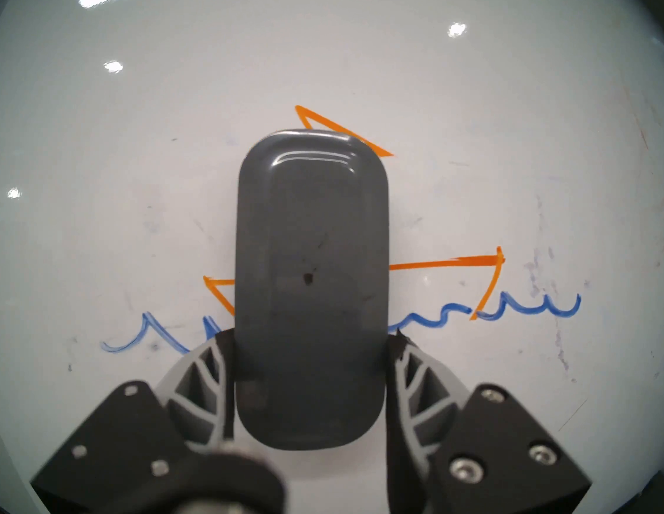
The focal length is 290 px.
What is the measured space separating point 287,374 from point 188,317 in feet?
0.203

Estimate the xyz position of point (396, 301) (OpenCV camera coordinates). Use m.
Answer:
(0.031, 0.021, 0.136)

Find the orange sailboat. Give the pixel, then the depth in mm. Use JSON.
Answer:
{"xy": [447, 263], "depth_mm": 137}

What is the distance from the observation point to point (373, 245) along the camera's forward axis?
4.44 inches

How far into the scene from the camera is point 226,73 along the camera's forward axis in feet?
0.417

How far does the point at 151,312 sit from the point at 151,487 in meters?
0.106

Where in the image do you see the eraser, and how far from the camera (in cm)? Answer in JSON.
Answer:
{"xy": [311, 285], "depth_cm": 10.7}

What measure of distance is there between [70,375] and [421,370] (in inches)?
7.17

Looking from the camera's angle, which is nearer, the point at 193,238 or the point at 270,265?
the point at 270,265

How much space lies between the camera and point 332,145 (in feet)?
0.374

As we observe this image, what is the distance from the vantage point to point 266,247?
107 mm

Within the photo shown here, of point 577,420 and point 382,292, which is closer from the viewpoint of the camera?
point 382,292

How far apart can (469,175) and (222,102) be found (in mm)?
123

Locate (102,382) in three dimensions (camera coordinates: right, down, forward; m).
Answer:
(-0.124, 0.068, 0.130)

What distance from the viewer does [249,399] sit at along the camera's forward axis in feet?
0.337

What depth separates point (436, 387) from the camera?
0.277 ft

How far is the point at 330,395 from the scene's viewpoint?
0.348 ft

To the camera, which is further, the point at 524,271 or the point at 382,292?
the point at 524,271

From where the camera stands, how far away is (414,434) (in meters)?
0.066
